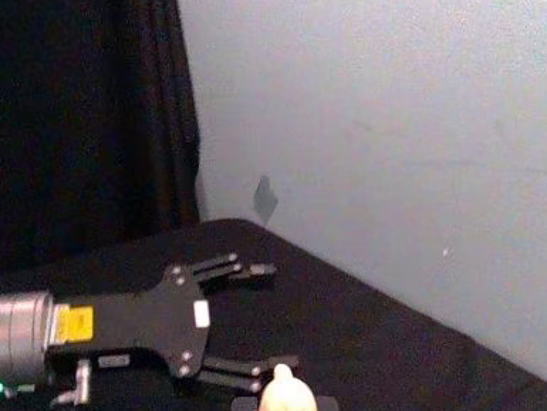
Work out how far pixel x=253, y=43 is from pixel x=360, y=167. Report lengths in mm. Answer: roughly 241 millimeters
What's the distance to pixel x=360, y=167 from the camera position, in mm? Answer: roughly 621 millimeters
Which has the larger depth value, pixel x=253, y=43 or pixel x=394, y=329? Answer: pixel x=253, y=43
How far away from the viewer does pixel x=442, y=113 sit, in mm? Answer: roughly 509 millimeters
Distance of pixel x=230, y=138 from the lens, in mm? Answer: roughly 858 millimeters
Compute the depth of pixel x=363, y=397 in camera coordinates. Report lengths in mm. Answer: roughly 459 millimeters
Give me the range from the camera to pixel x=49, y=209. Report lengths in mm. Answer: roughly 912 millimeters
Measure pixel x=363, y=397 to pixel x=49, y=209, straight line. Report lengths in mm. Answer: roughly 653 millimeters
